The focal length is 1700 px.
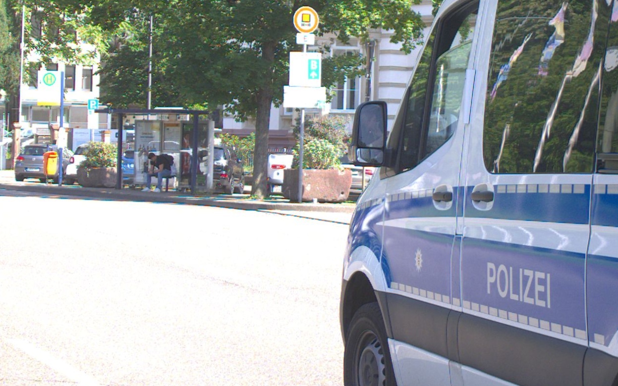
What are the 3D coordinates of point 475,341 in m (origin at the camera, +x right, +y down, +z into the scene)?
(0.66, 0.59, 6.79)

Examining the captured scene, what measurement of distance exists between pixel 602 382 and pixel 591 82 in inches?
40.3

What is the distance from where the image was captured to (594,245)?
18.7 feet

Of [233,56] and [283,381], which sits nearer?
[283,381]

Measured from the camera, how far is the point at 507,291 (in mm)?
6301

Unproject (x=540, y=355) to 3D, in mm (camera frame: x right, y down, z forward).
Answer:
(831, 578, 6144)

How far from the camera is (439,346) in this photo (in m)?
7.11

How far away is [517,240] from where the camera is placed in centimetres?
648

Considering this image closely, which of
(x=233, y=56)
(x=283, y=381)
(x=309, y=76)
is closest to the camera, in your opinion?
(x=283, y=381)

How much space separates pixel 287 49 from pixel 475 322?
119 ft

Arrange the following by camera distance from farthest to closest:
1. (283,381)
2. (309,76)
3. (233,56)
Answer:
(233,56) → (309,76) → (283,381)

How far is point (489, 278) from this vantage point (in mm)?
6738

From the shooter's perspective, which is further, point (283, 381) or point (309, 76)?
point (309, 76)

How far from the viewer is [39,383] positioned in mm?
10326

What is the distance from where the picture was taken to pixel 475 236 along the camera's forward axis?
6808 mm

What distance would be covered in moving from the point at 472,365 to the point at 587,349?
0.94m

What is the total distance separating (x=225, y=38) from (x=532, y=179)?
37307 mm

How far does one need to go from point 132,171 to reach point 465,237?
4384 cm

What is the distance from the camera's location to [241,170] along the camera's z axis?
55.7 metres

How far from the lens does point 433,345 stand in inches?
291

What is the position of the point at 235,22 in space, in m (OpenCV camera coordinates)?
(-1.77, -4.06, 40.53)

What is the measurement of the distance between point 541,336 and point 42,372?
5396 millimetres
